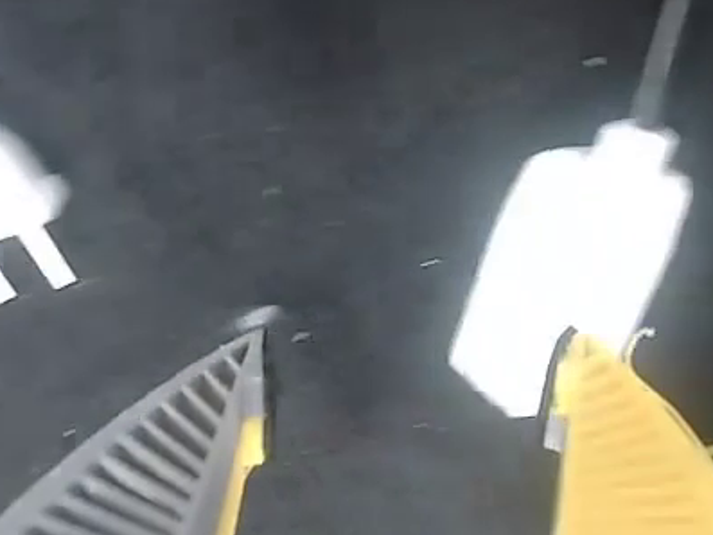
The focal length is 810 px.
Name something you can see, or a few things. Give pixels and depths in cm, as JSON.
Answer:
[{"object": "white outlet socket", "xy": [566, 268], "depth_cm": 17.2}]

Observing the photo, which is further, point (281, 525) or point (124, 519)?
point (281, 525)

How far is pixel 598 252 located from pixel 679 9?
0.050m

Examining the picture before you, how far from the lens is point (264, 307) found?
17.3cm

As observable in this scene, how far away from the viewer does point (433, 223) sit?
6.51 inches

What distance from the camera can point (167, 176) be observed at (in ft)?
0.513

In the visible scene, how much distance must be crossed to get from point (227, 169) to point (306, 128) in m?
0.017

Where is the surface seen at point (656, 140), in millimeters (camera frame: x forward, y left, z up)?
(158, -58, 25)

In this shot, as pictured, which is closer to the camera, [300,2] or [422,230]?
[300,2]

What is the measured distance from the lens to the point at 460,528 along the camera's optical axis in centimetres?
21.0

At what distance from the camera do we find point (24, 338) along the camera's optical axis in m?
0.173

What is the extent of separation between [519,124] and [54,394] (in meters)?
0.115

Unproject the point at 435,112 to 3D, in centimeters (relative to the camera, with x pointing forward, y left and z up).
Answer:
(15.3, -1.5, 2.9)

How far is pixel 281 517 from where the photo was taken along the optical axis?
0.204 m

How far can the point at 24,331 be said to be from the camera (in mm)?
172

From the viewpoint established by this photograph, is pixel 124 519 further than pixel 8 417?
No

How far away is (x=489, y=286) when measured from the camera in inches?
6.82
